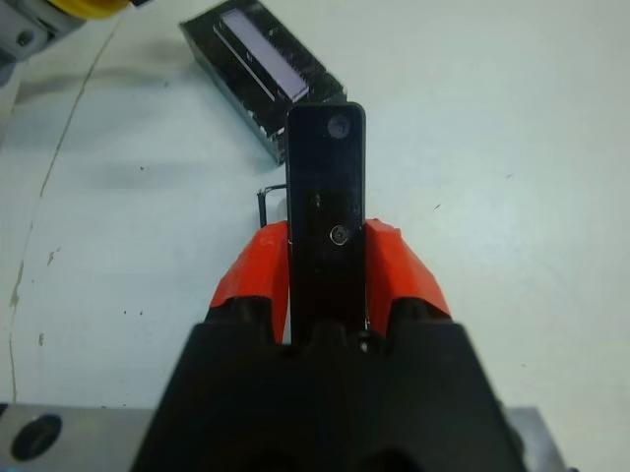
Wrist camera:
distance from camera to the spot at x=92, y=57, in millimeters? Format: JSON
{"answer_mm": 208}

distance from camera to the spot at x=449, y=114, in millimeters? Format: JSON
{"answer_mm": 188}

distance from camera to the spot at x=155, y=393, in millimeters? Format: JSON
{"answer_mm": 150}

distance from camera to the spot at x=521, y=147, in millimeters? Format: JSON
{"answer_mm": 180}

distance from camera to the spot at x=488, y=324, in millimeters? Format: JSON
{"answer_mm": 154}

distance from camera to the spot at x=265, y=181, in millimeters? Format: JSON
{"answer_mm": 179}

